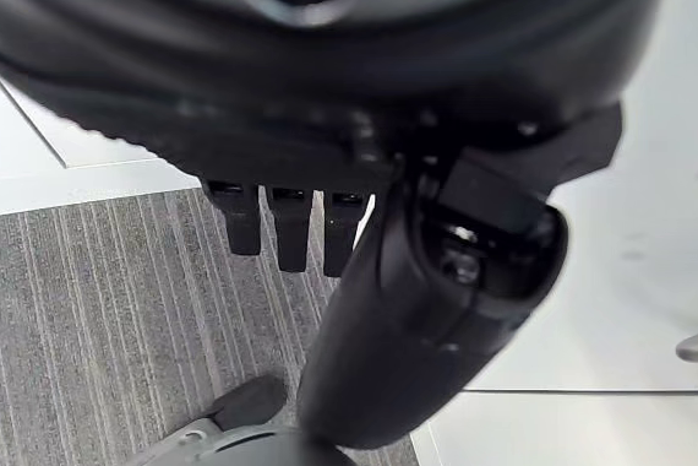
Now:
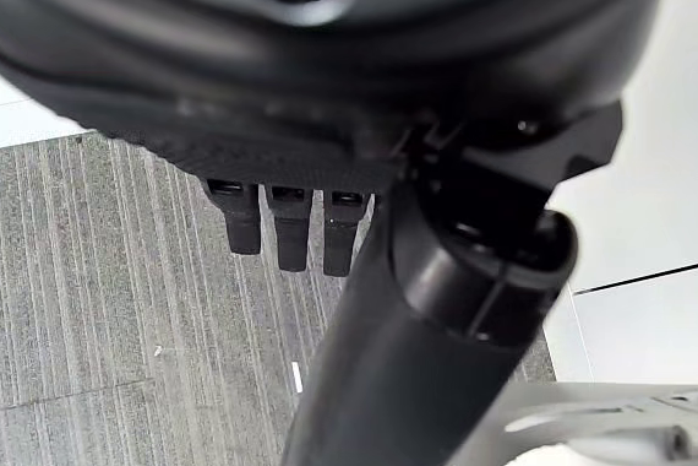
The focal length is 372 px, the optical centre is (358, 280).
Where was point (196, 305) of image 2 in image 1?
[3, 440]
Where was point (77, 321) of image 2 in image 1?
out of view
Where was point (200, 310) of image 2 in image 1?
[8, 446]
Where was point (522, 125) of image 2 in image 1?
on the gripper
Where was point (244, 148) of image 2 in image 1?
on the gripper
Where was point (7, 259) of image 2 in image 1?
out of view
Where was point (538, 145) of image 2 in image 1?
on the gripper
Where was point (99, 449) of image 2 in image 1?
out of view
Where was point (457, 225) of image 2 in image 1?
on the gripper
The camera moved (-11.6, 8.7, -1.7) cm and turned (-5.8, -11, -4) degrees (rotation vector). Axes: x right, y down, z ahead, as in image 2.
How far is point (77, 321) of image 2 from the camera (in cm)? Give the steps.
Same point in image 1: out of view, so can't triangulate
Estimated depth ≈ 59.9 cm
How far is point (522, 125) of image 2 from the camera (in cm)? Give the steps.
Same point in image 1: it moves with the camera, so can't triangulate
Estimated depth ≈ 5.3 cm
